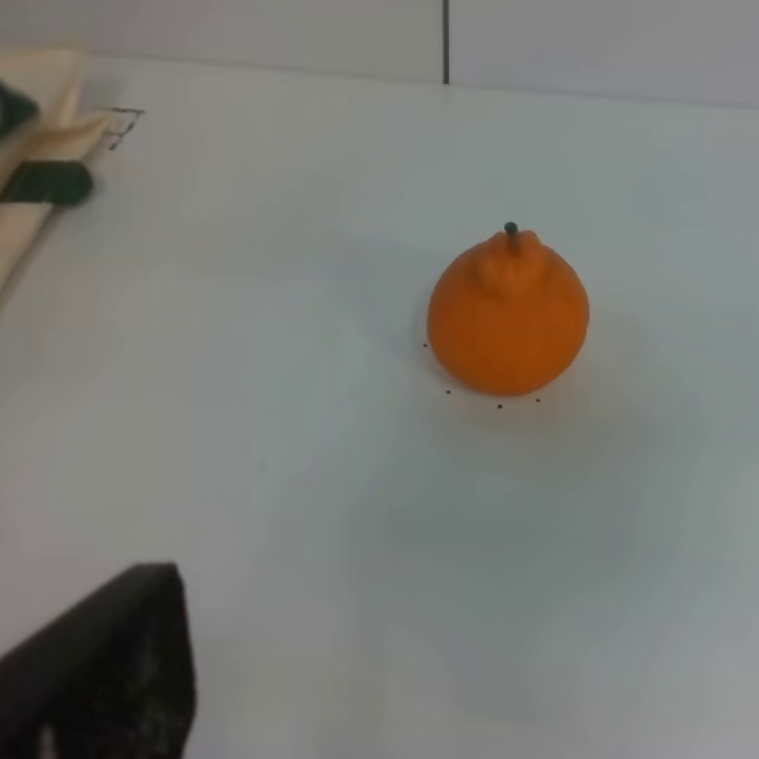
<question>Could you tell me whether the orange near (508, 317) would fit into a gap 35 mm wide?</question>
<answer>No.</answer>
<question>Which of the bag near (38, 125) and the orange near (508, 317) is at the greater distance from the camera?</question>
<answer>The bag is the farther one.</answer>
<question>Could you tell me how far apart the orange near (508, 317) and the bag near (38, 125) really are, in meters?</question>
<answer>Straight line: 0.359 m.</answer>
